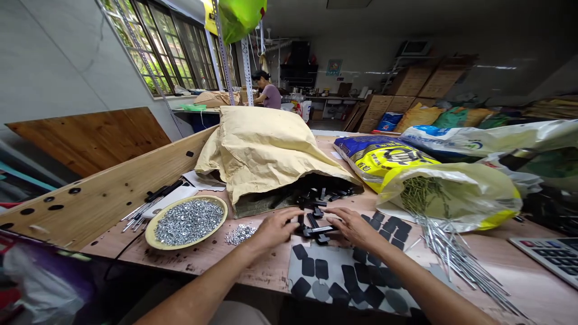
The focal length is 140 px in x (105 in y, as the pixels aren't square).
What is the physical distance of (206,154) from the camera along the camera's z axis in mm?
567

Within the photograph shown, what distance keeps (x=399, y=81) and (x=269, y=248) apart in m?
3.025

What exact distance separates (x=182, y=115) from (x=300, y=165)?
2039mm

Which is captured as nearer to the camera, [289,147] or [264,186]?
[264,186]

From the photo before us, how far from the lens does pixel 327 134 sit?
3.601 feet

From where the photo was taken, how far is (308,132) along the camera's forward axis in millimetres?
636

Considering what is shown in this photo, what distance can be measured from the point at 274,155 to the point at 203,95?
6.267ft

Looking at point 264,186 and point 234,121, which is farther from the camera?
point 234,121

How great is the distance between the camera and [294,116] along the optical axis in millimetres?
715

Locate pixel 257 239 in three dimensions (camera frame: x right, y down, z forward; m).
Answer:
(-0.047, 0.198, 0.268)

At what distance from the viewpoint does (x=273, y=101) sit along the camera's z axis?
5.752 feet

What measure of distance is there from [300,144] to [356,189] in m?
0.300

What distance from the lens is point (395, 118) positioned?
2072mm

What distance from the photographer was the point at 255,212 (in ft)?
1.424

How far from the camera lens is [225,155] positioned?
0.575 m

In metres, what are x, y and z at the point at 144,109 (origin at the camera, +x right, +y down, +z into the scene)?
(-1.024, -0.511, 1.051)

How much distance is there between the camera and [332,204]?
460 millimetres

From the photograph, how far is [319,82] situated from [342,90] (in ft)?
1.883

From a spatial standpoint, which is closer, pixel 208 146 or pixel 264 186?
pixel 264 186

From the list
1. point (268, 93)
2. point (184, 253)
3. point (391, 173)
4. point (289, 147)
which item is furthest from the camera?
point (268, 93)

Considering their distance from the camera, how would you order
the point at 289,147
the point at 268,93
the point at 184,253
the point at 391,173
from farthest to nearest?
the point at 268,93
the point at 289,147
the point at 391,173
the point at 184,253

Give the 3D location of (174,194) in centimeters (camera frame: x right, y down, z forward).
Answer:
(-34.7, 14.4, 45.8)

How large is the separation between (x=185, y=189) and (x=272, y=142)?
0.380 metres
